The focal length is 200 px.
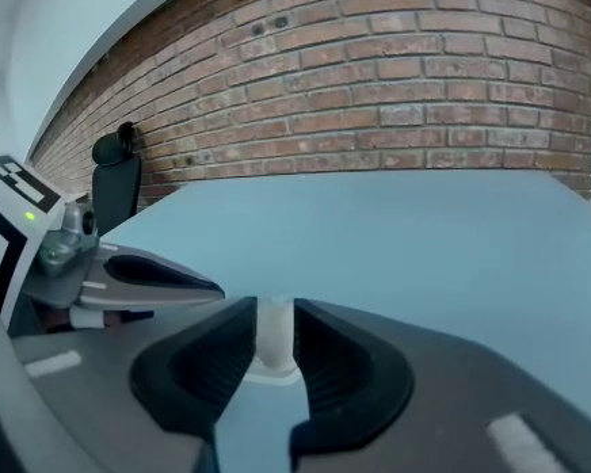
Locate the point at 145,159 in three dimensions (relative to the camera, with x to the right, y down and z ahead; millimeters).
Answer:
(-682, -330, 742)

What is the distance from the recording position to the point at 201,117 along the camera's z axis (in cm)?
56.3

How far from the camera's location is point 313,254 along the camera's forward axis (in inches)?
12.13

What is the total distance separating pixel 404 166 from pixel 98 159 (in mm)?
1228

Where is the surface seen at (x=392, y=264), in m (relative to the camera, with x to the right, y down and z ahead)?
(0.128, 0.040, 0.264)

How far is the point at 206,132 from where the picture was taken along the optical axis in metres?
0.59

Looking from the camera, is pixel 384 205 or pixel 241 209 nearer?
pixel 384 205

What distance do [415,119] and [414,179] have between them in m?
0.15

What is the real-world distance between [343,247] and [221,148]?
53.8 cm

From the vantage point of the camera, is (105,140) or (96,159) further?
(96,159)

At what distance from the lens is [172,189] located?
2.590 ft

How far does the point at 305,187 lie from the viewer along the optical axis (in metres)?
0.51

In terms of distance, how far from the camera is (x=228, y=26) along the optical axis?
373mm

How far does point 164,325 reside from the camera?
0.07 metres

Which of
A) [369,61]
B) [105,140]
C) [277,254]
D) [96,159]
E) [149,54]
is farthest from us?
[96,159]

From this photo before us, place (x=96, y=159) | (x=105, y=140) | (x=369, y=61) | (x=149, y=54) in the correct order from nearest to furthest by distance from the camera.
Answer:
(x=369, y=61) → (x=149, y=54) → (x=105, y=140) → (x=96, y=159)

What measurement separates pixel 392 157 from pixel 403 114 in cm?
11.6

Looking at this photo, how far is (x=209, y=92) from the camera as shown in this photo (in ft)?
1.67

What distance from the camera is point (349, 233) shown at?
0.33 metres

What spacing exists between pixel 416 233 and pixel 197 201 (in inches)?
21.11

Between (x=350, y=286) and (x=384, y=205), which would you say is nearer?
(x=350, y=286)

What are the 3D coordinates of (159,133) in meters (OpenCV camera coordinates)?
(-0.545, -0.396, 0.643)

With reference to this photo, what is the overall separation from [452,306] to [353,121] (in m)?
0.46
